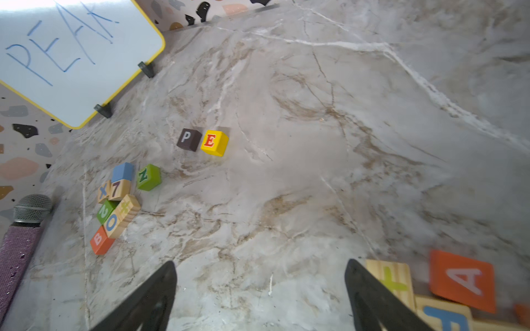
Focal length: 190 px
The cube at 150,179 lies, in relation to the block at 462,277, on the left side of it in the image.
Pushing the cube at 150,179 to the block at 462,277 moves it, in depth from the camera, closer
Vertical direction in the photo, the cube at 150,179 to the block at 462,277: down.
